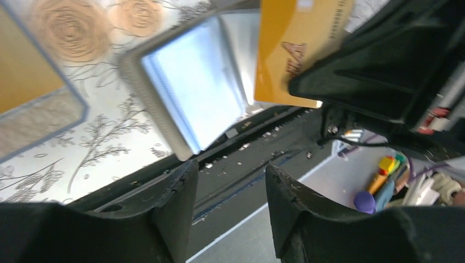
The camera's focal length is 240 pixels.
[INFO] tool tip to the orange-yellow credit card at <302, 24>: 10 centimeters
